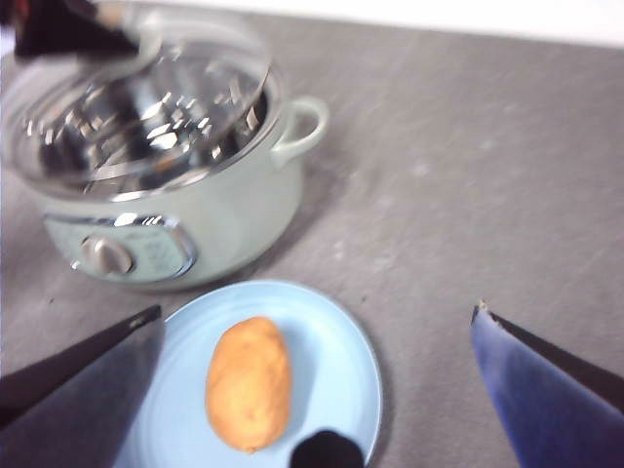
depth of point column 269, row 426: 29.7 cm
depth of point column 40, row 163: 36.5 cm
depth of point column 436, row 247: 43.4 cm
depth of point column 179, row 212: 33.4 cm
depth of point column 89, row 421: 6.4 cm
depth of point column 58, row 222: 34.1 cm
